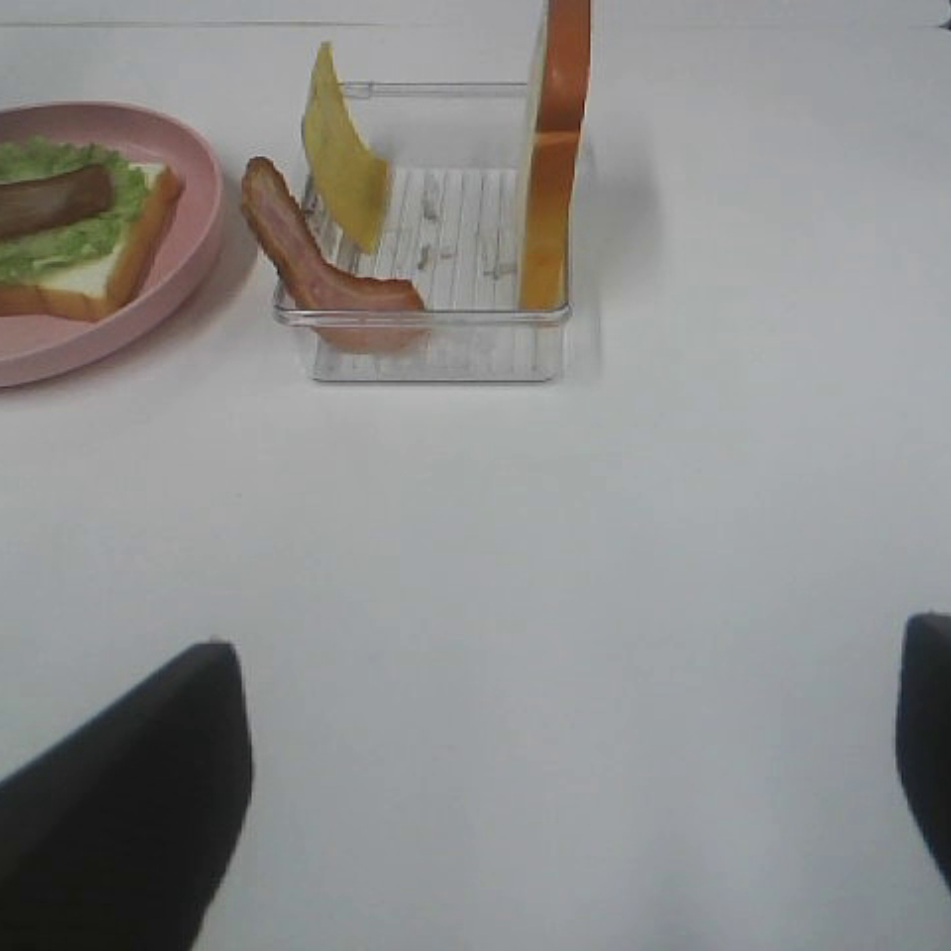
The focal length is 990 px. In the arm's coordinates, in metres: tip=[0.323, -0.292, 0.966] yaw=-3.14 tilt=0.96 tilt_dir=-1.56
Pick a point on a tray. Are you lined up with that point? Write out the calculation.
Tray: pixel (428, 345)
Where the gripper would land if lowered straight down: below the picture
Offset right in the picture ≈ -0.055 m
Offset up in the picture ≈ 0.251 m
Picture right, in the arm's axes = (cos(yaw), sin(yaw)) = (cos(-3.14), sin(-3.14)) = (-1.000, -0.002)
Picture up, in the arm's axes = (-sin(yaw), cos(yaw)) = (0.002, -1.000)
Move = offset right * picture right + offset up * picture up = -0.055 * (-1.000, -0.002) + 0.251 * (0.002, -1.000) = (0.056, -0.251) m
Goal = tip + move = (0.323, -0.292) + (0.056, -0.251) = (0.379, -0.543) m
Distance to move = sqrt(0.056^2 + (-0.251)^2) = 0.257 m
Lined up (within 0.02 m)? 0.257 >= 0.02, so no
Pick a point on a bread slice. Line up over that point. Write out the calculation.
Bread slice: pixel (559, 147)
Where the gripper would land if lowered straight down: below the picture
Offset right in the picture ≈ 0.005 m
Offset up in the picture ≈ 0.300 m
Picture right, in the arm's axes = (cos(yaw), sin(yaw)) = (cos(-3.14), sin(-3.14)) = (-1.000, -0.002)
Picture up, in the arm's axes = (-sin(yaw), cos(yaw)) = (0.002, -1.000)
Move = offset right * picture right + offset up * picture up = 0.005 * (-1.000, -0.002) + 0.300 * (0.002, -1.000) = (-0.004, -0.300) m
Goal = tip + move = (0.323, -0.292) + (-0.004, -0.300) = (0.319, -0.592) m
Distance to move = sqrt((-0.004)^2 + (-0.300)^2) = 0.300 m
Lined up before the move (within 0.02 m)? 0.300 >= 0.02, so no
